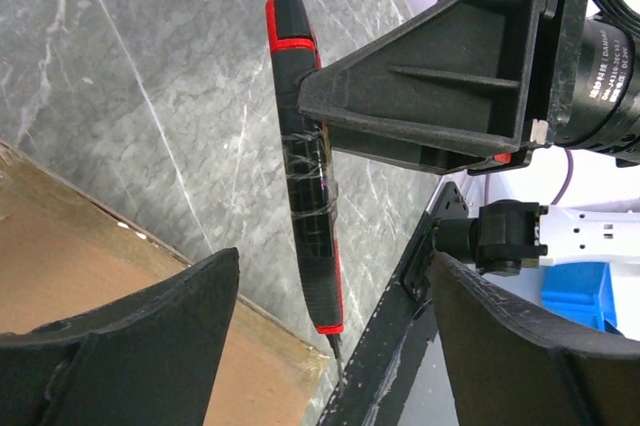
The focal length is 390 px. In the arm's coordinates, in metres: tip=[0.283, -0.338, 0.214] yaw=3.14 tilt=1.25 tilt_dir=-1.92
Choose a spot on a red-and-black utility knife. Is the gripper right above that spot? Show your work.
Red-and-black utility knife: pixel (311, 186)
Where the gripper would land: (307, 259)
Gap right in the image: about -0.007 m
Gap up in the image: about 0.027 m
Image right, in the arm's axes = (cos(yaw), sin(yaw)) = (cos(3.14), sin(3.14)) = (-1.000, 0.002)
Image up, in the arm's axes = (-sin(yaw), cos(yaw)) = (-0.002, -1.000)
Move = gap right * image right + gap up * image up = -0.007 * (-1.000, 0.002) + 0.027 * (-0.002, -1.000) = (0.007, -0.027) m
Target = tip + move = (0.283, -0.338) + (0.007, -0.027) = (0.290, -0.365) m
Length of the move = sqrt(0.007^2 + (-0.027)^2) = 0.028 m
Lined up (within 0.02 m)? 0.028 >= 0.02, so no
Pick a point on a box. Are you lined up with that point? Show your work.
Box: pixel (61, 256)
Where the gripper would land: (307, 259)
Gap right in the image: about -0.065 m
Gap up in the image: about 0.003 m
Image right, in the arm's axes = (cos(yaw), sin(yaw)) = (cos(3.14), sin(3.14)) = (-1.000, 0.002)
Image up, in the arm's axes = (-sin(yaw), cos(yaw)) = (-0.002, -1.000)
Move = gap right * image right + gap up * image up = -0.065 * (-1.000, 0.002) + 0.003 * (-0.002, -1.000) = (0.065, -0.003) m
Target = tip + move = (0.283, -0.338) + (0.065, -0.003) = (0.348, -0.341) m
Length of the move = sqrt(0.065^2 + (-0.003)^2) = 0.065 m
Lined up (within 0.02 m)? 0.065 >= 0.02, so no
